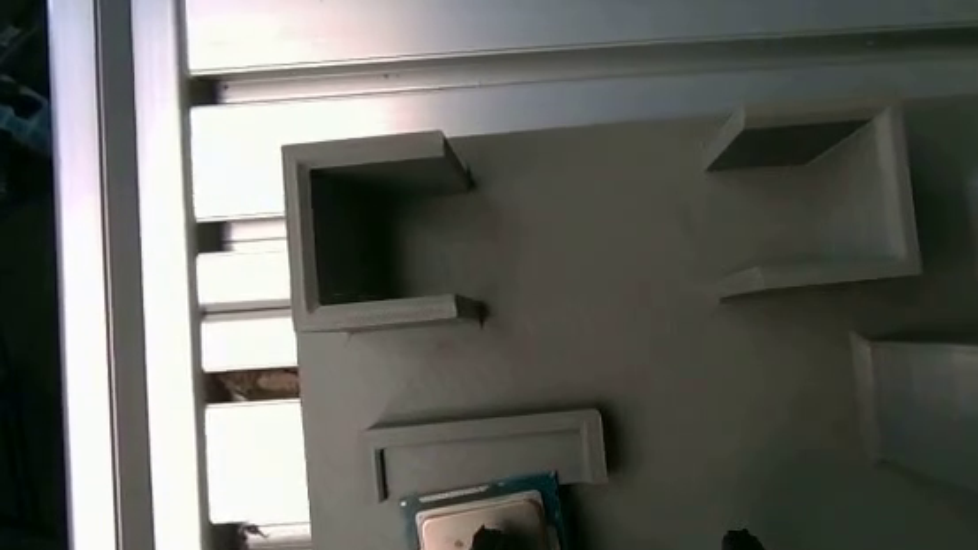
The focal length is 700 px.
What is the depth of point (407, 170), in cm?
15.3
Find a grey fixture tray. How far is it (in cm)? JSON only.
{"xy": [846, 151], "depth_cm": 15.7}
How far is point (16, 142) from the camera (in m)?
0.998
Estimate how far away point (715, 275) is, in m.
0.178
